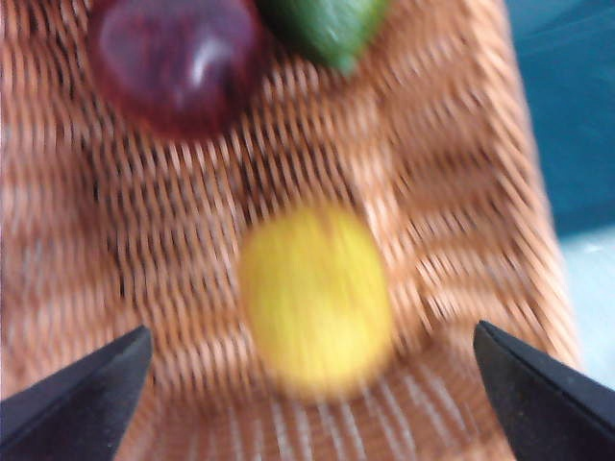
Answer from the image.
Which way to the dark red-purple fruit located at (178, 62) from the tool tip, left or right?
Left.
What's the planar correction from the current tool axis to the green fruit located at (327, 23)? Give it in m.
Right: 0.003 meters / up: 0.086 meters.
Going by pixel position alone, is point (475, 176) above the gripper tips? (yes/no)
Yes.
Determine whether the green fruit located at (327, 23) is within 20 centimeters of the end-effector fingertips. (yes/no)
Yes.
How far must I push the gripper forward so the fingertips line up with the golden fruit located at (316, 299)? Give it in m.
Approximately 0.031 meters.
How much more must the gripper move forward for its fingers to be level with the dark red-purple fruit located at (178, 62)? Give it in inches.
Approximately 1.7 inches.
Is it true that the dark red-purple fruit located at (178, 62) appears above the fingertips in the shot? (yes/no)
Yes.
